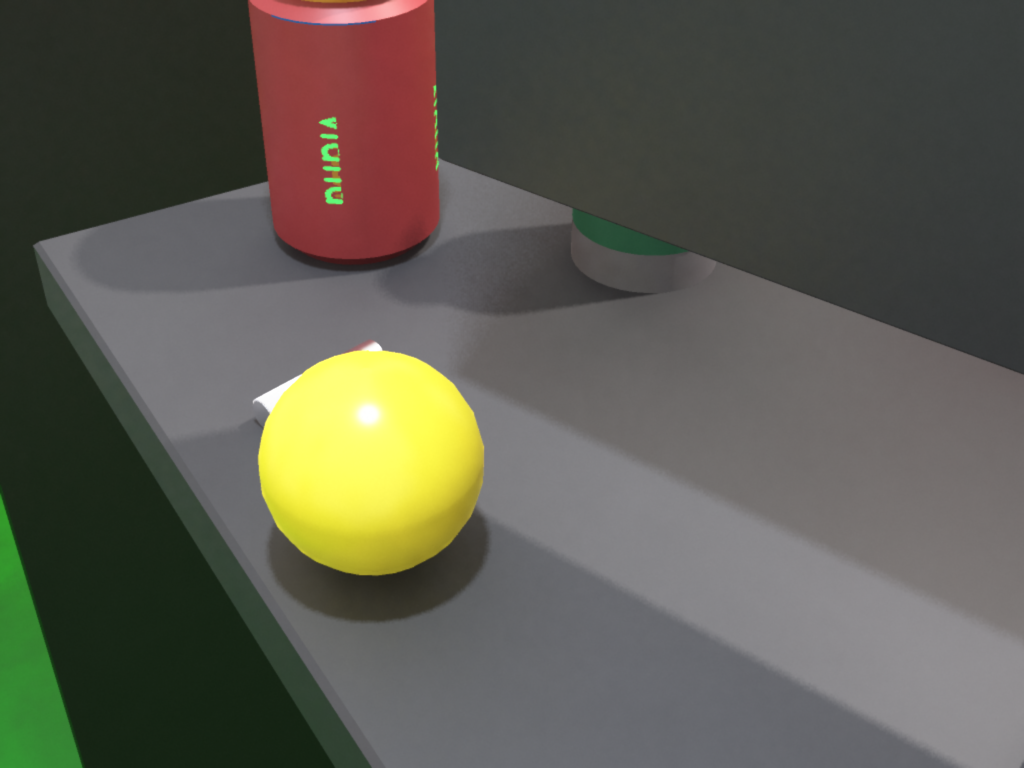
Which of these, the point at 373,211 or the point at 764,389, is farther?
the point at 373,211

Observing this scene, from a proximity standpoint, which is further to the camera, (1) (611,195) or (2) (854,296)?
(1) (611,195)

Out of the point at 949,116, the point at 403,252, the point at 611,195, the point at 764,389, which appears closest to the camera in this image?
the point at 949,116

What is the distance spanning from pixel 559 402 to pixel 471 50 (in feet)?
0.386

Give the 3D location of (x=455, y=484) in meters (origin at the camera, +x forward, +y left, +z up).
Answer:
(0.311, 0.014, -0.024)

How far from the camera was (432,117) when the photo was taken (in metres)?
0.443

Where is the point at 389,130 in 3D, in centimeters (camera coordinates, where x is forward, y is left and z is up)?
(42.7, 4.0, 8.3)

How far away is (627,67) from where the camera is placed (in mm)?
297

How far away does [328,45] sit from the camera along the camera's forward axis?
40.4 centimetres

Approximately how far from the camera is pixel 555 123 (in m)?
0.318

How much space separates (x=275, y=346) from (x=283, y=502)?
0.118m

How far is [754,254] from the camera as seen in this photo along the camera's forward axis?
0.984ft

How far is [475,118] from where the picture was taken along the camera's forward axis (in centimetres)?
33.3

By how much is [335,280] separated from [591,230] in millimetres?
90

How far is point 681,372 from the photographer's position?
0.409 m

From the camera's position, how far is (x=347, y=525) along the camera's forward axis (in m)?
0.304

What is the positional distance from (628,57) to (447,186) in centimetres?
21.8
